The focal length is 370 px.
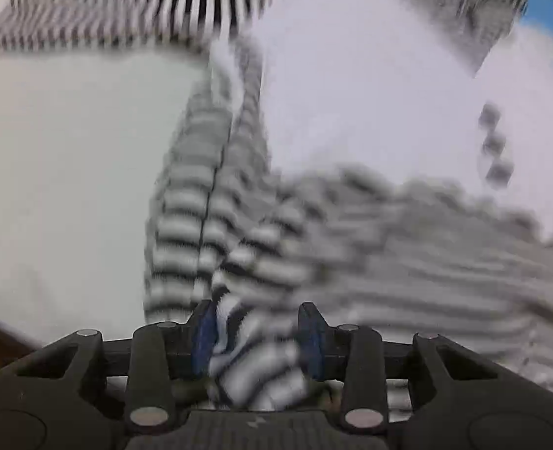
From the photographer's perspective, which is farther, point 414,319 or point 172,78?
point 172,78

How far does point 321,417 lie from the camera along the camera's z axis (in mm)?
61

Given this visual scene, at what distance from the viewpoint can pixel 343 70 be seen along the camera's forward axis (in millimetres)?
316

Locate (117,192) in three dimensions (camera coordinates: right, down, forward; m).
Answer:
(-0.106, -0.022, 0.227)

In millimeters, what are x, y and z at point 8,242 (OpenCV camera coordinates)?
(-181, 12, 199)

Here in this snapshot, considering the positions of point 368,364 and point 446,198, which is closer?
point 368,364

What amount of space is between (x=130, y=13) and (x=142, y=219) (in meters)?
0.27

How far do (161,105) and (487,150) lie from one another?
0.29 meters

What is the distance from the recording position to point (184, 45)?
308mm

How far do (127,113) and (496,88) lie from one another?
38.6 centimetres

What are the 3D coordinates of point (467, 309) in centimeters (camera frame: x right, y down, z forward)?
(12.3, 5.4, 20.8)

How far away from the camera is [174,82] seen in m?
0.28

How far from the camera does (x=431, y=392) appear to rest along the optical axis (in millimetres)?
69

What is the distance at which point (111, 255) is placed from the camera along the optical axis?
0.678ft

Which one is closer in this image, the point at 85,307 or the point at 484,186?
the point at 85,307

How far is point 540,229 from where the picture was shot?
25.4 cm

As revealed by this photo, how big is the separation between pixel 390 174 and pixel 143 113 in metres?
0.19

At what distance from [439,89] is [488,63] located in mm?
131

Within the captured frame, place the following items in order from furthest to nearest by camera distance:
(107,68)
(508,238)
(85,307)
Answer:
(107,68) > (508,238) > (85,307)

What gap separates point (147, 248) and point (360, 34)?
315 mm

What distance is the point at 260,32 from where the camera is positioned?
331 mm

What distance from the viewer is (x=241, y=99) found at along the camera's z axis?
0.913 ft

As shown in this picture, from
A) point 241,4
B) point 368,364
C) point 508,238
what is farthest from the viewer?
point 241,4
